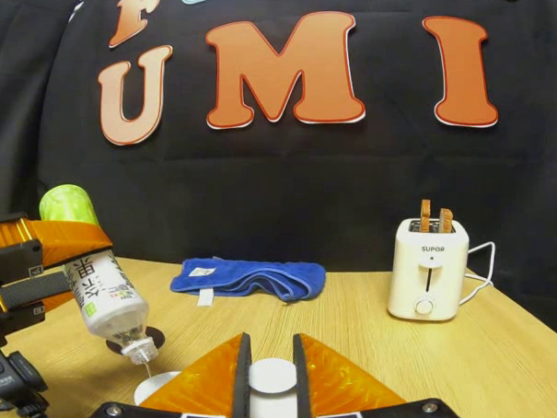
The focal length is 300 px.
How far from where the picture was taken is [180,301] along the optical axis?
551 mm

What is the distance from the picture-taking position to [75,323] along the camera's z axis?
1.338ft

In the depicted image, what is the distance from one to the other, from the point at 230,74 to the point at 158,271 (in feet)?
1.997

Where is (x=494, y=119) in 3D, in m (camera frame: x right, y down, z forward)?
(0.460, -0.213, 0.466)

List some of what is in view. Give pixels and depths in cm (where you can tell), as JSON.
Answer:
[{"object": "wooden table", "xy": [504, 365]}, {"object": "white teacup lid", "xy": [272, 377], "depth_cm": 10.7}, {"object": "cream toaster", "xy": [429, 269], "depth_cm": 38.9}, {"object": "tilted bottle", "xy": [104, 294]}, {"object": "folded blue cloth", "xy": [247, 278], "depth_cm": 59.6}]

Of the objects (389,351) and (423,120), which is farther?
(423,120)

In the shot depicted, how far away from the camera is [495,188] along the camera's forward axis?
1.652 ft

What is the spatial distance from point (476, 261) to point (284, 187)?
493 millimetres

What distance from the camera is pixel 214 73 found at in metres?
0.658

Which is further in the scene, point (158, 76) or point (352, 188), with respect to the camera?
point (158, 76)

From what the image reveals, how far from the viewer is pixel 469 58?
1.483 feet

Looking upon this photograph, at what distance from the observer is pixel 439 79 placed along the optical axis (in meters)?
0.499

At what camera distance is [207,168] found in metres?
0.703

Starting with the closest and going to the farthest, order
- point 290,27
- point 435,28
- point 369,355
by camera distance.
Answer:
1. point 369,355
2. point 435,28
3. point 290,27

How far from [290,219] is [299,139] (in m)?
0.207

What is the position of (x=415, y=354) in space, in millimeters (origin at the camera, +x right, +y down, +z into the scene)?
(189, 225, 321)

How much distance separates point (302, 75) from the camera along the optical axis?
0.598 metres

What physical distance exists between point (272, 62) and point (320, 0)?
0.788 feet
